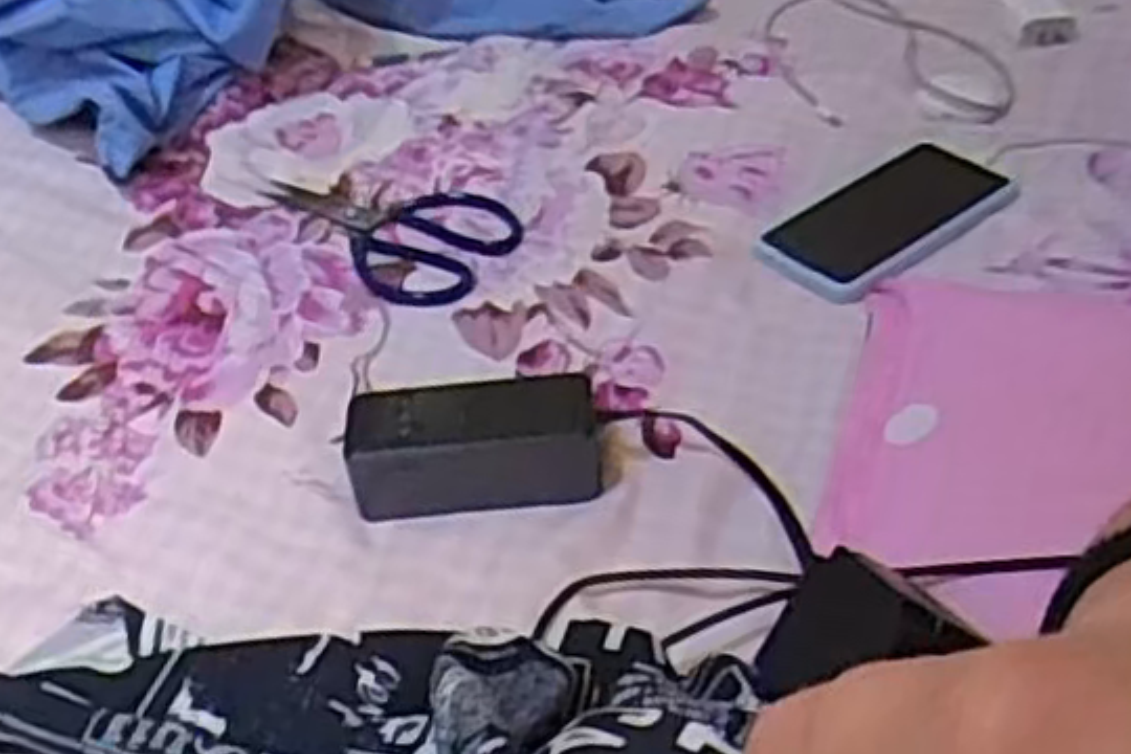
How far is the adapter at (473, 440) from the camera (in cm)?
72.3
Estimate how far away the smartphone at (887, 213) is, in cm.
85.7
